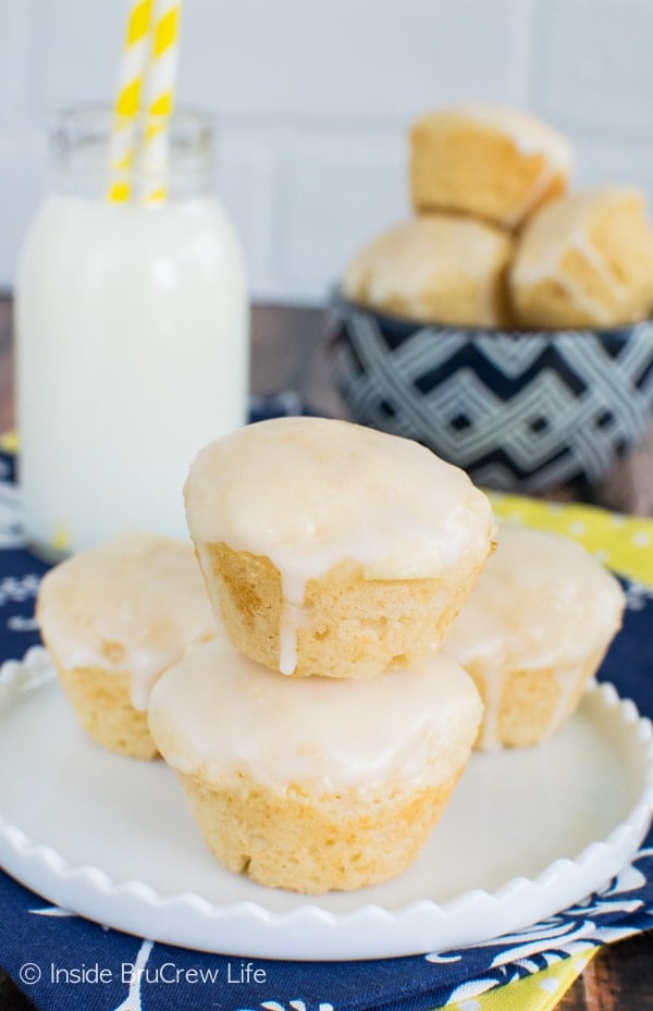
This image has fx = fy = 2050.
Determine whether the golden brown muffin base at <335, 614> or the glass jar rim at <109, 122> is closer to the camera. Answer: The golden brown muffin base.
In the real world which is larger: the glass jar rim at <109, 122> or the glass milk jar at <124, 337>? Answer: The glass milk jar.
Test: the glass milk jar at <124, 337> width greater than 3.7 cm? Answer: Yes.
